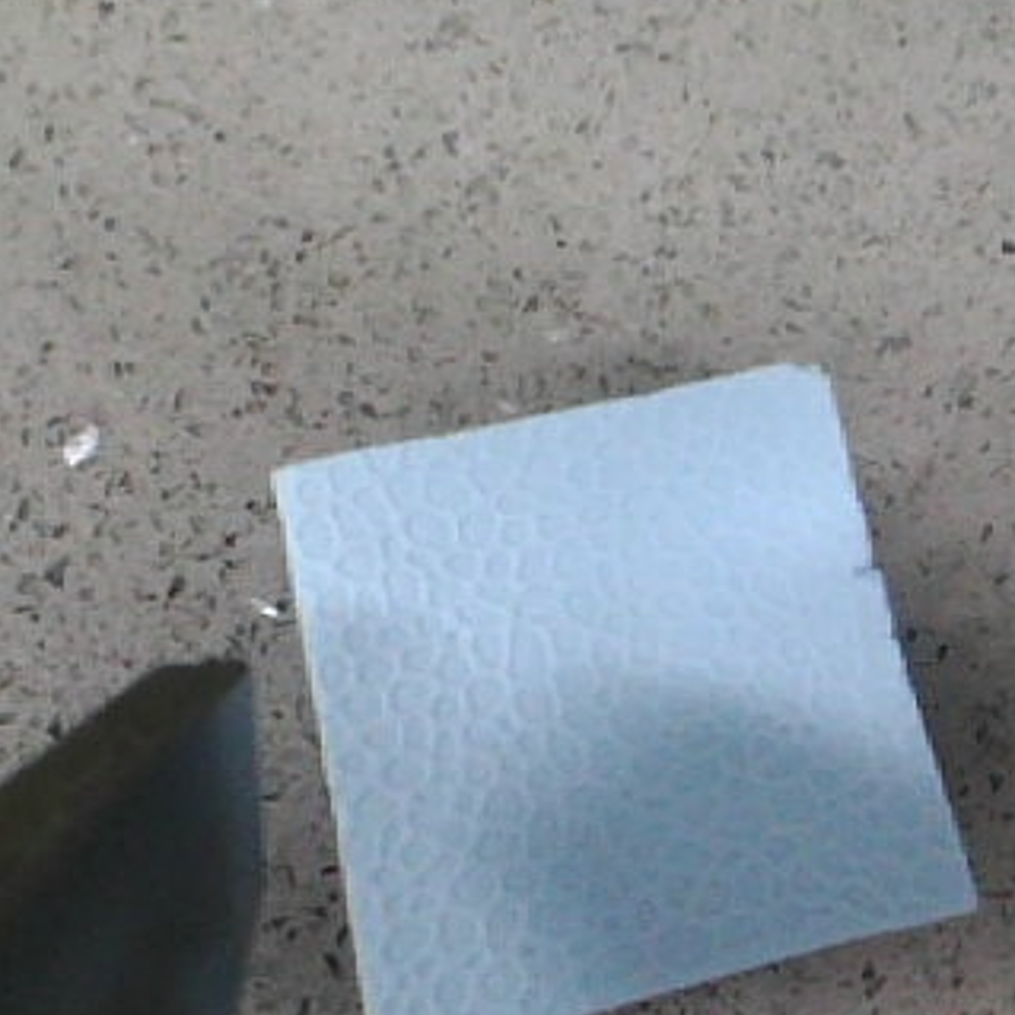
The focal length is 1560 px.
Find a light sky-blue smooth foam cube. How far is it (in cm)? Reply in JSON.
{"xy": [628, 742], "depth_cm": 15.4}
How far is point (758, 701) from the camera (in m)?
0.157
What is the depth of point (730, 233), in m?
0.237
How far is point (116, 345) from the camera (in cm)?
22.2
